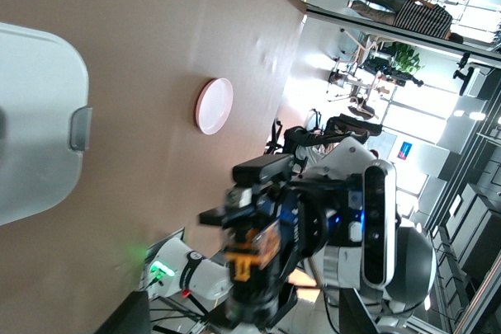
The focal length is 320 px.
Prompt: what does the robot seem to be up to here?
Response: some kind of tabletop handling, exact task unclear

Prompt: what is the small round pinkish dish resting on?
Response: it's on the brown tabletop.

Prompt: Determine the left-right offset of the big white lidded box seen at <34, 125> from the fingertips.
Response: 10.7 inches to the left.

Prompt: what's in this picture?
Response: a sideways view of a brown tabletop with a small pinkish dish and a white container on it, with robot hardware and a bright office-like room with people behind.

